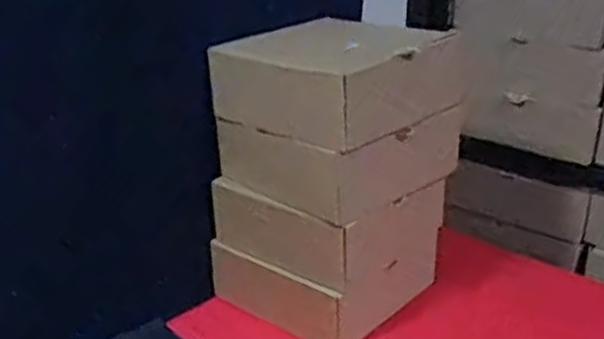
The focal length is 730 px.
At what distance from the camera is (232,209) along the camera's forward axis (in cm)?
110.8

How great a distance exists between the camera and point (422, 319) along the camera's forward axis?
1.090 meters

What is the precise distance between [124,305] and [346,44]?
1.748 feet

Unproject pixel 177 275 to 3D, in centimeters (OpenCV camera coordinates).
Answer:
(-19.8, 16.9, 115.7)

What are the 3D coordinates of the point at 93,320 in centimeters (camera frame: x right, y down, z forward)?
(-30.6, 22.2, 106.1)

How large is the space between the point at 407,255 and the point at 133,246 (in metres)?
0.433

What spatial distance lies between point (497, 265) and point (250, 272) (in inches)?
18.74

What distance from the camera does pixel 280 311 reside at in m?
1.075

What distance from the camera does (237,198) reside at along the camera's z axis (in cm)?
109.1

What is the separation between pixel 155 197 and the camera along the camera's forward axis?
1.136 metres

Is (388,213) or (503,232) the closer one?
(388,213)

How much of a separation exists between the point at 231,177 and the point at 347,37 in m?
0.266

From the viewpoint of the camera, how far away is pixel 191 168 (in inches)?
43.99

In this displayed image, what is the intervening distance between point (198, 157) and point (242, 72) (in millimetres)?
196

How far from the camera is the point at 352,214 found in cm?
109.0

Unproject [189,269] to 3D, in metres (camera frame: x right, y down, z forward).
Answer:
(-0.179, 0.159, 1.156)

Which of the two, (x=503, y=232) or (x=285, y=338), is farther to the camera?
(x=503, y=232)

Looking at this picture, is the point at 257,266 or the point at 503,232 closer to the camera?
the point at 257,266

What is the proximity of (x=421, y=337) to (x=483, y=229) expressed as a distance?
512 mm

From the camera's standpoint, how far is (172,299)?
3.818 feet

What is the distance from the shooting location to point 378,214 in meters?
1.084
